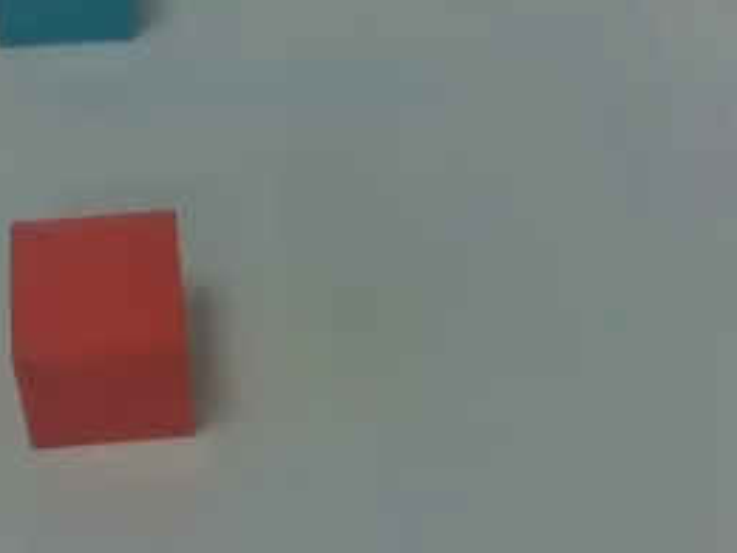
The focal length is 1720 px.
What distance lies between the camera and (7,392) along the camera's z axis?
42.2cm

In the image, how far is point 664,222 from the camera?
0.469m

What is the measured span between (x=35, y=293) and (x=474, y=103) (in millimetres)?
158

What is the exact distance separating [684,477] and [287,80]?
0.162 m

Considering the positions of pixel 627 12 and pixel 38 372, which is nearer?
pixel 38 372

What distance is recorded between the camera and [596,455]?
1.380 ft

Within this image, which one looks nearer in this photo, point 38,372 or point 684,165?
point 38,372

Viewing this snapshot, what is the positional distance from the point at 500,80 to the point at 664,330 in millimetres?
96

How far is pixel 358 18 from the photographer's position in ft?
1.685

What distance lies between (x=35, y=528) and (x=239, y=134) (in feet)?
0.445

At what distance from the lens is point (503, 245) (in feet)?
1.511

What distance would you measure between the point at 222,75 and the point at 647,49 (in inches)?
4.88

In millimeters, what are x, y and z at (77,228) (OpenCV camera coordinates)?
(-67, -11, 397)

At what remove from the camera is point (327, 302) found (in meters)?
0.445

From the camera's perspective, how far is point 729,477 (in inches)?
16.49

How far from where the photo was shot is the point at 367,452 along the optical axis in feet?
1.369

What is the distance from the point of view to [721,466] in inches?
16.58

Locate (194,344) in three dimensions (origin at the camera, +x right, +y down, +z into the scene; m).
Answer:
(-0.044, 0.017, 0.434)

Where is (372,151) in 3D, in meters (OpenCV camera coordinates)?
(0.001, -0.035, 0.479)

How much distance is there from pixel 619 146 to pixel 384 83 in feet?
0.224
